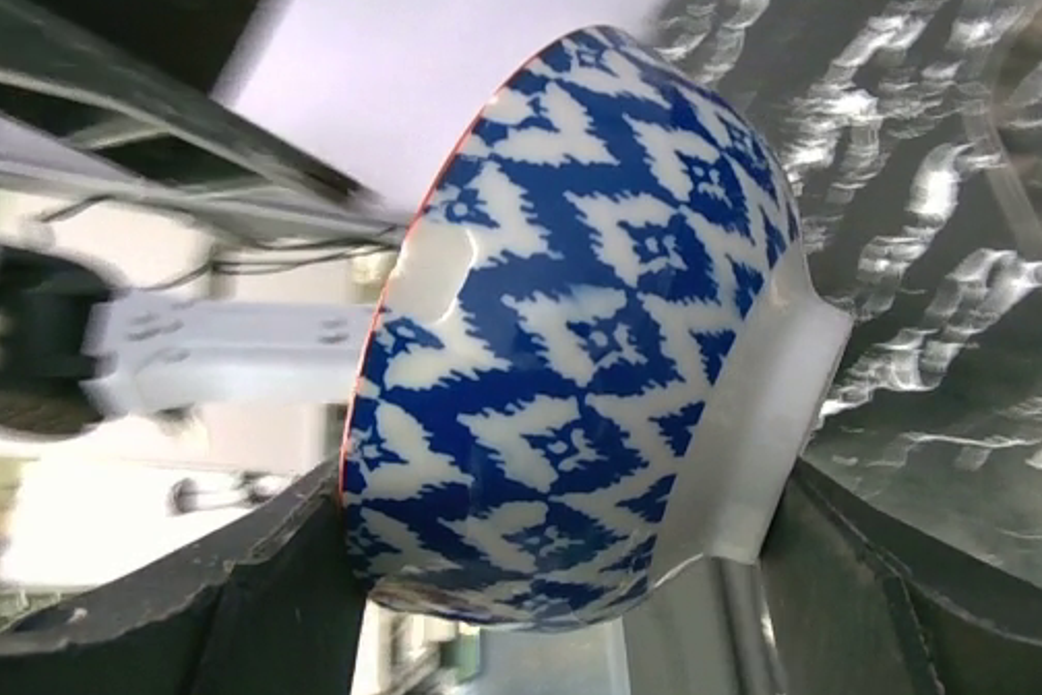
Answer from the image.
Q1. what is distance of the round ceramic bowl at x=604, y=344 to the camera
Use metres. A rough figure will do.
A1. about 0.11 m

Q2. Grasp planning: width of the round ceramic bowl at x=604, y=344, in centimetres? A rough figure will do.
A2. about 7 cm

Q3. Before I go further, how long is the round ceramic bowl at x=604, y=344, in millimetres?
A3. about 95 mm

